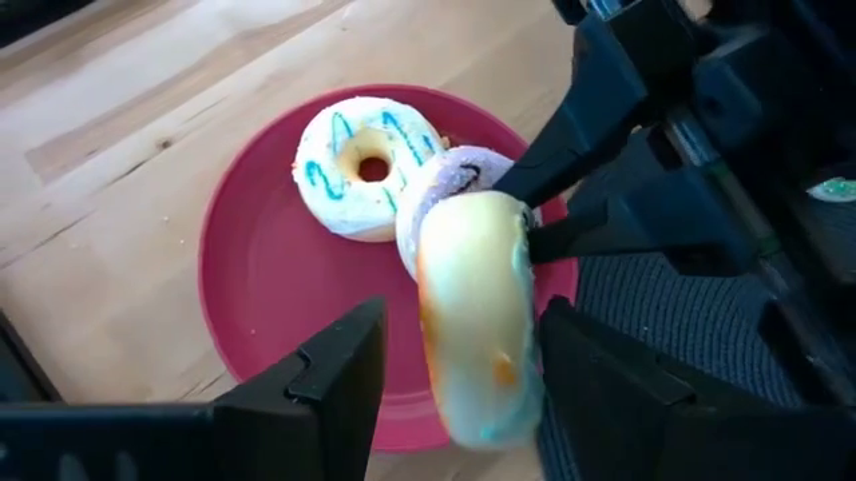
Euclidean distance to the red plate located at (268, 279) from fingertips: 16.5 centimetres
hand lateral shift for the cream donut located at (364, 163): left by 4.8 centimetres
remaining stroke from fingertips to the cream donut located at (364, 163): 14.8 centimetres
